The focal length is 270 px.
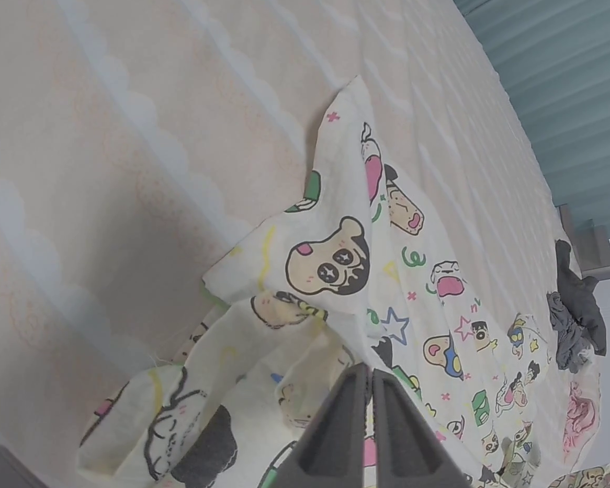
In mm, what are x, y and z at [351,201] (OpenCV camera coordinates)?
(26, -24, 151)

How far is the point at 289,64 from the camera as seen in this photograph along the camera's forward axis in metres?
0.188

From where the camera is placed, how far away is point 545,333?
0.458m

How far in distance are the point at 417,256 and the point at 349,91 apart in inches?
5.36

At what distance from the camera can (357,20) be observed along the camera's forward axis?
248mm

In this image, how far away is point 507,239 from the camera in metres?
0.387

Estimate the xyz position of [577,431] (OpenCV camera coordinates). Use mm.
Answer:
(820, 640, 479)

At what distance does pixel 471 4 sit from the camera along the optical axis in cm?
75.4

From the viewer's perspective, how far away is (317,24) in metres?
0.214

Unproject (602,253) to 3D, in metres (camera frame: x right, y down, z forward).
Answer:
(1.874, 0.094, 1.072)

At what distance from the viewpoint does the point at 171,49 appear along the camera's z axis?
0.139 meters

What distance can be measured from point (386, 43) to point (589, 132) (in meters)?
1.417

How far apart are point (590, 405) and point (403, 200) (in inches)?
40.02

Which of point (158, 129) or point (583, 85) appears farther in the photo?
point (583, 85)

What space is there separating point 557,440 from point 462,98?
924 millimetres

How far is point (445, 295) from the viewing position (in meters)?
0.222

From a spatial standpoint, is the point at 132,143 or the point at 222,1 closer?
the point at 132,143

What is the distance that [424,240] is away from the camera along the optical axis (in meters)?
0.210

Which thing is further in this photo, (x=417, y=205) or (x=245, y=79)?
(x=417, y=205)

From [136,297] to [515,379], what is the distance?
43.0cm

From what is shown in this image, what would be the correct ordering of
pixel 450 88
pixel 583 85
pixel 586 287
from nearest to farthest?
pixel 450 88 < pixel 586 287 < pixel 583 85

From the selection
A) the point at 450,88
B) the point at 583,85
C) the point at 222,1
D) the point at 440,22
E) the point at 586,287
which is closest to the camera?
the point at 222,1

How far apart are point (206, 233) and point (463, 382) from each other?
23.7 cm
